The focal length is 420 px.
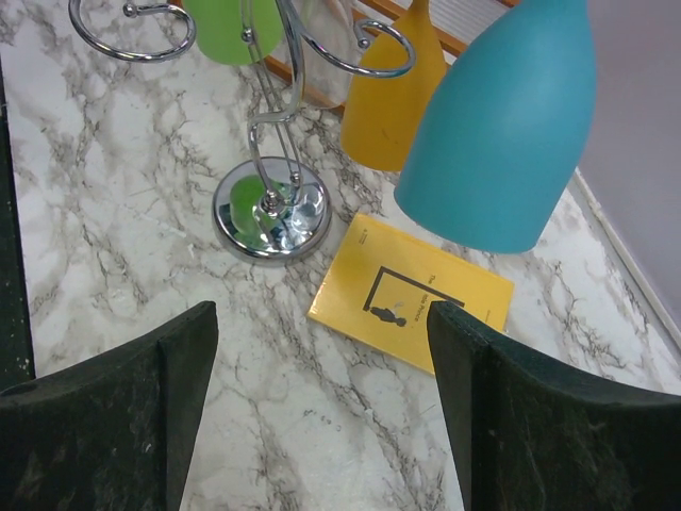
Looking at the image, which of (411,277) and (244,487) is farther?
(411,277)

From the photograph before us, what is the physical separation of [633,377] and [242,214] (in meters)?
0.51

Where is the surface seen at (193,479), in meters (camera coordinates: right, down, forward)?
(-0.145, 0.215, 0.403)

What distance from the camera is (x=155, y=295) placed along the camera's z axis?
1.532ft

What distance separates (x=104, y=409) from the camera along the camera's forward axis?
7.6 centimetres

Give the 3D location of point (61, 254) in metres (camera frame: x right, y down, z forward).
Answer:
(-0.319, -0.003, 0.470)

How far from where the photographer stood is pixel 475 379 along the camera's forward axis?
0.10 metres

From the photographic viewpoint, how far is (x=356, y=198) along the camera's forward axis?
55.1 centimetres

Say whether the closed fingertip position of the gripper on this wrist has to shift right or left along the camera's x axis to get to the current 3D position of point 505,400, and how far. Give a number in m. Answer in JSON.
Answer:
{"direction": "right", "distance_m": 0.040}

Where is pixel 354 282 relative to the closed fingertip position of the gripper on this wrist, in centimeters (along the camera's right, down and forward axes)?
(2.1, 1.1, 34.1)

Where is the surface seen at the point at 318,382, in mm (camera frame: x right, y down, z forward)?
(-26, 136, 454)

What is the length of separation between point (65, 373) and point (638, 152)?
65.7 centimetres

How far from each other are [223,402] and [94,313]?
0.566ft

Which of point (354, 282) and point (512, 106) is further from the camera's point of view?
point (354, 282)

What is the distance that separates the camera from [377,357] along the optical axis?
1.553 feet

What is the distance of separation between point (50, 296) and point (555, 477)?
521 mm

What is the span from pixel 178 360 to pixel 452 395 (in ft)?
0.25

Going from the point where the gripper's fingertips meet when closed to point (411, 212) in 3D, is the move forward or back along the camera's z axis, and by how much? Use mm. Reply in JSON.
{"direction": "forward", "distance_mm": 61}

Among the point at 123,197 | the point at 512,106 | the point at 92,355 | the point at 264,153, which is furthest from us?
the point at 264,153

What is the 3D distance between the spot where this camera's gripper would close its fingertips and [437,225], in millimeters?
81

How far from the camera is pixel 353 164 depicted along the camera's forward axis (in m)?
0.57

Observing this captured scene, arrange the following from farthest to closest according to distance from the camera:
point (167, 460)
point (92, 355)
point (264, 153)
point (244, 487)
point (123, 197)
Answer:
1. point (264, 153)
2. point (123, 197)
3. point (92, 355)
4. point (244, 487)
5. point (167, 460)

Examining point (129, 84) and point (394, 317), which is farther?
point (129, 84)

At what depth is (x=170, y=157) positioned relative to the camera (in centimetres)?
53.8

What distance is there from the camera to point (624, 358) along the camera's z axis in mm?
515

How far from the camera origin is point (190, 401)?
0.12 meters

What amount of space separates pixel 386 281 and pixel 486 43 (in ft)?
1.11
